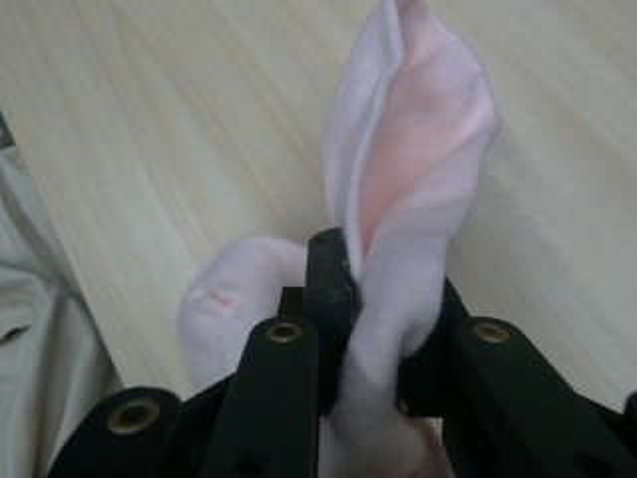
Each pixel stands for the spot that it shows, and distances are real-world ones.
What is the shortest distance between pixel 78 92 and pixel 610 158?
0.700ft

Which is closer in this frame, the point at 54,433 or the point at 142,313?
the point at 142,313

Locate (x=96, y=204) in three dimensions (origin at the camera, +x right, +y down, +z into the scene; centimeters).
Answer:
(-8.9, -1.4, 17.4)

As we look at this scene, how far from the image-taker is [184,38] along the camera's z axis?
18.8cm

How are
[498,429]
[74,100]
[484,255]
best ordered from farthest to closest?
[74,100] > [484,255] > [498,429]

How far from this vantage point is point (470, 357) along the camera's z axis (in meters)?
0.066

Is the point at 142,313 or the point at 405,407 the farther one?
the point at 142,313

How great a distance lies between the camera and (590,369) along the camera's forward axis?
0.132 meters

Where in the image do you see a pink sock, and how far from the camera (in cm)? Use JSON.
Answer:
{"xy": [403, 168], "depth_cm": 10.2}

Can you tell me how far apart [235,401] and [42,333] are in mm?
188

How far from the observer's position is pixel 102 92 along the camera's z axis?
0.188m

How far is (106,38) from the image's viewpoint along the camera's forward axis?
19.5 centimetres

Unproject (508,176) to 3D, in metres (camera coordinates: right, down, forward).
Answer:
(0.067, -0.022, 0.151)

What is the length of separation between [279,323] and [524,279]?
100 millimetres

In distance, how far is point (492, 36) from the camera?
0.541 feet

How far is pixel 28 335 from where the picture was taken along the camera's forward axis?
207 millimetres

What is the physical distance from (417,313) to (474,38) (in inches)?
5.28

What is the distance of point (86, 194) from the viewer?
176 millimetres
